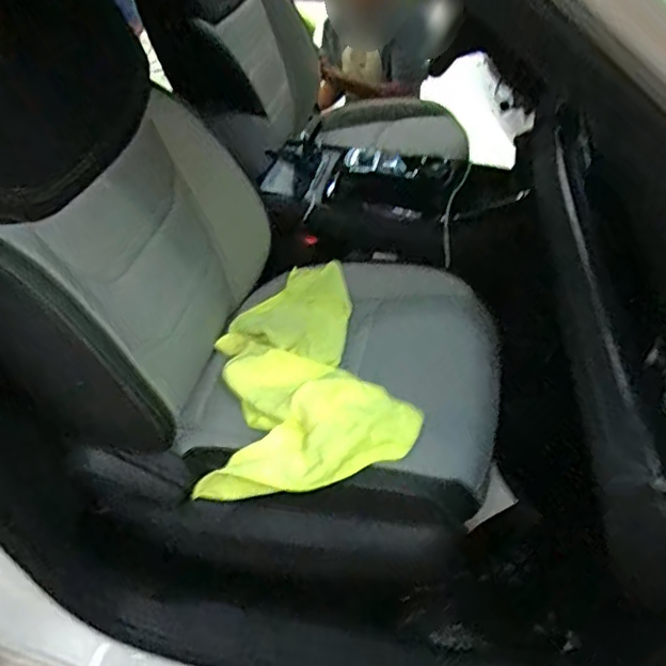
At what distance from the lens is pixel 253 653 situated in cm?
97.9

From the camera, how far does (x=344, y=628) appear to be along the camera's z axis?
3.241 ft

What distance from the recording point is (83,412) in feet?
2.873

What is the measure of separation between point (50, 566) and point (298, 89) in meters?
1.270

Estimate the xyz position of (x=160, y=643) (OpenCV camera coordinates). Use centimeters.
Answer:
(-26.6, 47.8, 96.3)

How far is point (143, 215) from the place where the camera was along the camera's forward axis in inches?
36.15

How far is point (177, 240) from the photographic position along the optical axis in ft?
3.247

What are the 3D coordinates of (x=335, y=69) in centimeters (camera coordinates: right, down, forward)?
(0.9, -91.1, 216.1)

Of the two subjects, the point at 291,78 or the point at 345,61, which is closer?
the point at 291,78

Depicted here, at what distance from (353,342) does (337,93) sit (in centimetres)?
140.2

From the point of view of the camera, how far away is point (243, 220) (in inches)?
42.75

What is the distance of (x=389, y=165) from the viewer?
1.244m

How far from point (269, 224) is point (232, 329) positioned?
205 millimetres

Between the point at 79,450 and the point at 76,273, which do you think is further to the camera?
the point at 79,450

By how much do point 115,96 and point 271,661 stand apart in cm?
84.6

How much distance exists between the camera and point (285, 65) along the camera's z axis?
1577 millimetres

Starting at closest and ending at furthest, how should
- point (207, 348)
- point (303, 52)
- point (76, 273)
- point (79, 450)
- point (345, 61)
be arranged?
point (76, 273) → point (79, 450) → point (207, 348) → point (303, 52) → point (345, 61)

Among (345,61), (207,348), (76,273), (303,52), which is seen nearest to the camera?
(76,273)

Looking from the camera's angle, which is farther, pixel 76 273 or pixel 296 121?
pixel 296 121

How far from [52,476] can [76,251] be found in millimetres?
338

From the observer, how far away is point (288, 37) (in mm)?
1567

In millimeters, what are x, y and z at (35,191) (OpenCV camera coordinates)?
(-350, -167, 735)

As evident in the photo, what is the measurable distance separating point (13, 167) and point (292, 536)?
626 mm
